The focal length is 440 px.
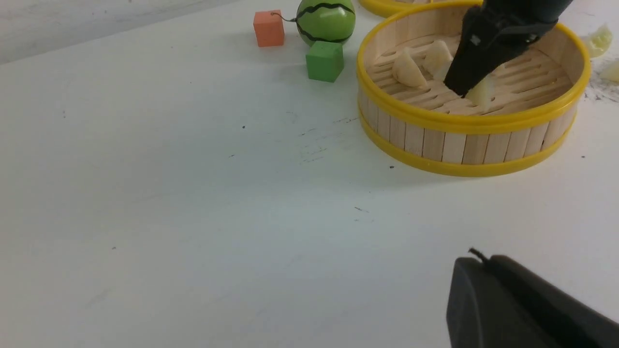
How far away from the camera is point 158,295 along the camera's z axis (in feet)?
1.19

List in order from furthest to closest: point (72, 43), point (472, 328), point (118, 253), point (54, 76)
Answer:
point (72, 43), point (54, 76), point (118, 253), point (472, 328)

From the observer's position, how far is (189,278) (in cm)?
37.0

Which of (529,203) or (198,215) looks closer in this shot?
(529,203)

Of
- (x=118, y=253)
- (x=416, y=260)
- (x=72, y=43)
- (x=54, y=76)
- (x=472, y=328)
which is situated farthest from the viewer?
(x=72, y=43)

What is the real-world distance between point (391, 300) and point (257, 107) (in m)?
0.30

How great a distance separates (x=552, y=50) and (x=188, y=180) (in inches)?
15.84

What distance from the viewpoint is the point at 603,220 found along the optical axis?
1.176 ft

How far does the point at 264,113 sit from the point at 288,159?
0.09m

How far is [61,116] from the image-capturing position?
1.857 ft

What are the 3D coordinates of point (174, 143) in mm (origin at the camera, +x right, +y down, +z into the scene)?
(-157, -41, 500)

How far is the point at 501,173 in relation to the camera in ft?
1.33

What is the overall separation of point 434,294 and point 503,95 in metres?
0.22

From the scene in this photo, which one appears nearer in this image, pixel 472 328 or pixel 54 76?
pixel 472 328

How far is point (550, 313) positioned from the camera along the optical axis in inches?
3.55

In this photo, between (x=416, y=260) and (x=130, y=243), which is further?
(x=130, y=243)

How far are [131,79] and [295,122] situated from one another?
0.27 metres

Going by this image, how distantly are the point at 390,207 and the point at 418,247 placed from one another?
0.05m

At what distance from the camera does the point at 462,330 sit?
10.6cm

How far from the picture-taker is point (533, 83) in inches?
17.44

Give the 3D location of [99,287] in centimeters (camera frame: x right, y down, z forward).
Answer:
(-18.2, 9.2, 37.6)

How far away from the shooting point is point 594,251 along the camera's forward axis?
34.0 centimetres

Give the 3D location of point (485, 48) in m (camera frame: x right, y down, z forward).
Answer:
(0.144, -0.109, 0.364)
